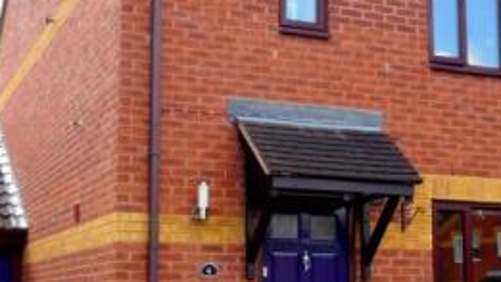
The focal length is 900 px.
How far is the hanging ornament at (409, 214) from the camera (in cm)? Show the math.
Endpoints: (409, 197), (405, 231)
Real size ≈ 29.7 cm
Size in pixels = √((409 − 405)² + (231 − 197)²) = 34 px
Distance from the camera = focal length × real size ÷ size in pixels = 900 × 29.7 ÷ 34 = 786.2 cm
